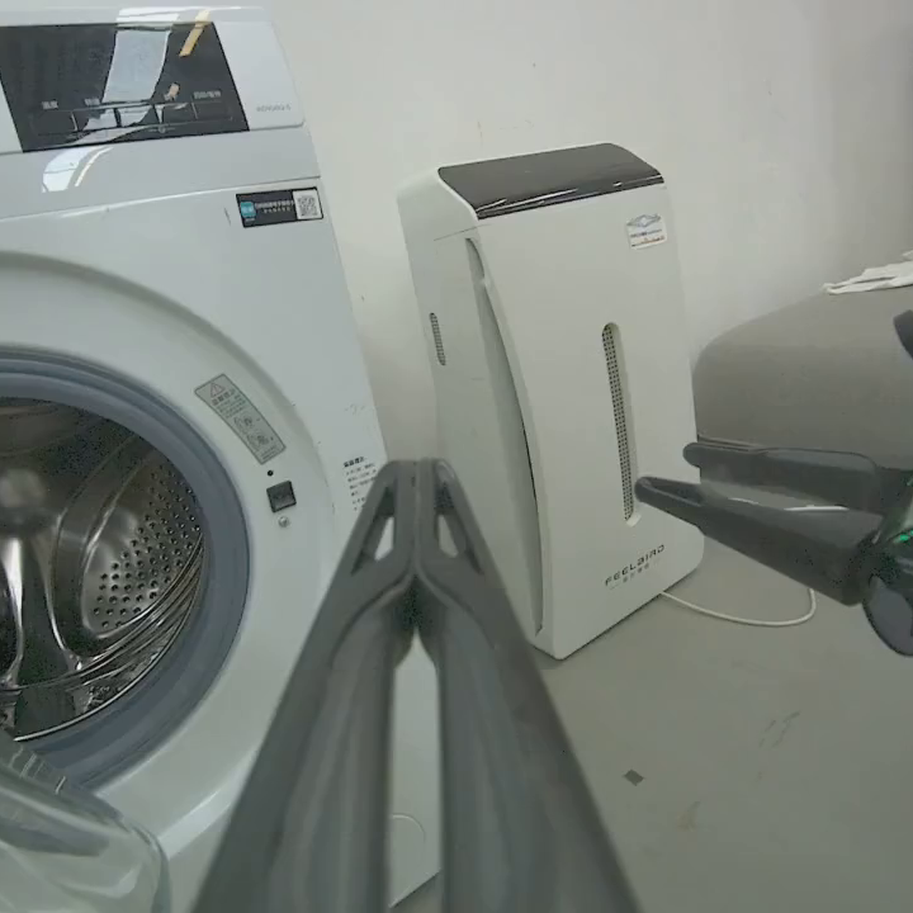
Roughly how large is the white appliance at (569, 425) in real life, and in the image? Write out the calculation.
Real span ≈ 73.7 cm
Edge pixels: (526, 154), (603, 630)
Apparent span = sqrt((603 - 526)^2 + (630 - 154)^2) = 482 px
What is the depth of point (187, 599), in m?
0.527
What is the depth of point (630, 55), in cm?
130.8
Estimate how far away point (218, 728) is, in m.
0.517
